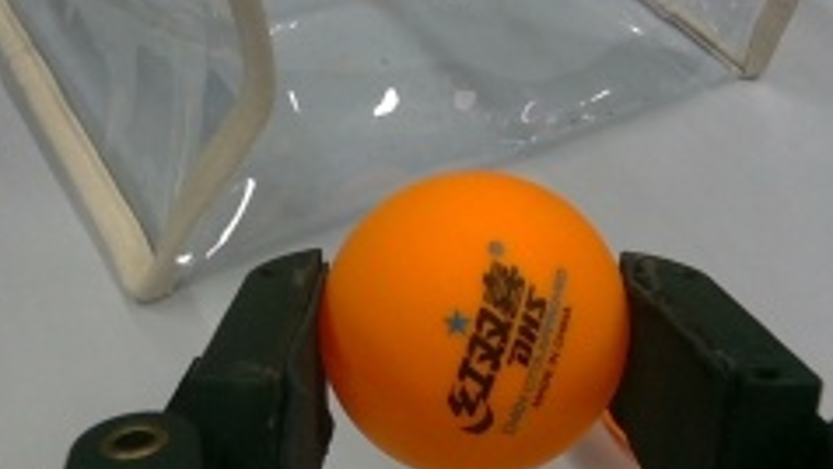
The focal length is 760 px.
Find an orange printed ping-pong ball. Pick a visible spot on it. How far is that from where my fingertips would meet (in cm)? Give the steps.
Where the fingertips would meet: pixel (468, 313), depth ~ 11.2 cm
Orange printed ping-pong ball: pixel (474, 299), depth ~ 6.7 cm
Ahead = object depth - fingertip depth = 6.7 - 11.2 = -4.5 cm
Right of the fingertips ~ -0.3 cm
Down from the fingertips ~ -0.4 cm
Total distance = sqrt(ahead**2 + right**2 + down**2) = sqrt((-4.5)**2 + (-0.3)**2 + (-0.4)**2) = 4.5 cm
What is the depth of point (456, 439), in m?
0.071
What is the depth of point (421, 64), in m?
0.280
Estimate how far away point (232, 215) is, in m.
0.225
